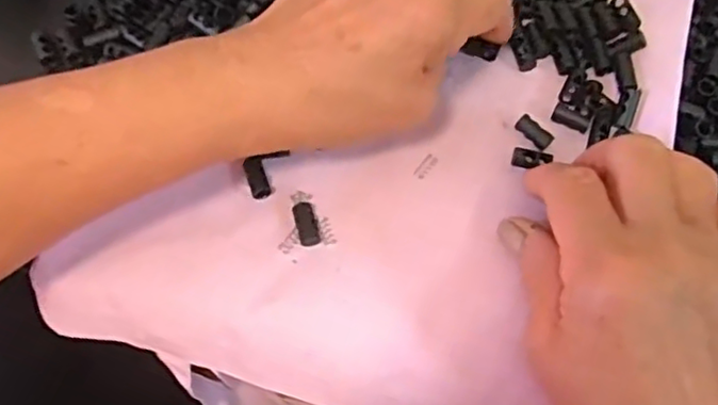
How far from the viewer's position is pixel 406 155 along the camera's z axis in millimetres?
318

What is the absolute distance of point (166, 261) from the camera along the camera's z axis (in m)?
0.293

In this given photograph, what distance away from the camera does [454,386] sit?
27.7 centimetres

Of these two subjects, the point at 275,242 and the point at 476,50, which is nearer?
the point at 275,242

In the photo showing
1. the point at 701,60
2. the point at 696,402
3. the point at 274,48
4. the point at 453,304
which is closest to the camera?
the point at 696,402

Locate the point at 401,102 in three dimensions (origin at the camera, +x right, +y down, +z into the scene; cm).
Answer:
(1.7, -3.9, 26.6)

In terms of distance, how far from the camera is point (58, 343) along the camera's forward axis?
41.3 cm

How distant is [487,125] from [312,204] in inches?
3.66

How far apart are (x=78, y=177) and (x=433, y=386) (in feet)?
0.517

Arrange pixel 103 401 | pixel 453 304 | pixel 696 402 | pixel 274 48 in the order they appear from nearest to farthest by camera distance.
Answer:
pixel 696 402, pixel 274 48, pixel 453 304, pixel 103 401

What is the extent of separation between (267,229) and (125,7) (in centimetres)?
13.7

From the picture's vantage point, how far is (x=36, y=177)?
22.9cm

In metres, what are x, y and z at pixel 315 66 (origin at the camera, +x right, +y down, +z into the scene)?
(-0.016, -0.051, 0.255)

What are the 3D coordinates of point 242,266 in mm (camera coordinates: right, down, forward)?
(-50, 27, 292)

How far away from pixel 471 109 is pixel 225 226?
0.129 meters

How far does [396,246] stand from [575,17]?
149 millimetres

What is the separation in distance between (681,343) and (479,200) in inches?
4.27

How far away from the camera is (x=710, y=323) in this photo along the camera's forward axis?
0.231 metres

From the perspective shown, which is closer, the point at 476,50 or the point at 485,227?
the point at 485,227

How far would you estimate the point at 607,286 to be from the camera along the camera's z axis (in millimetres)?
226

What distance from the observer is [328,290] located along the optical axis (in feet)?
0.958

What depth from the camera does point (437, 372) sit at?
279mm

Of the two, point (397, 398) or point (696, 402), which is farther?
point (397, 398)
